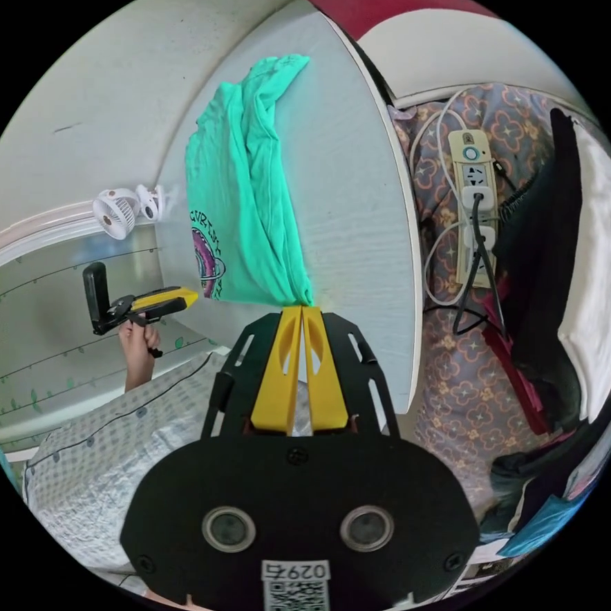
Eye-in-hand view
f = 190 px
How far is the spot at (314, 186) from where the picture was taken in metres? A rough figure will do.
0.17

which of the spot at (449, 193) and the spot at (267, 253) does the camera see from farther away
spot at (449, 193)

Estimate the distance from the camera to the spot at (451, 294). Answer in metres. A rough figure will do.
0.32

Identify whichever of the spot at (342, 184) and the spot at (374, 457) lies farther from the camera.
spot at (342, 184)

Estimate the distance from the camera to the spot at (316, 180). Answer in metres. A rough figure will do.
0.16

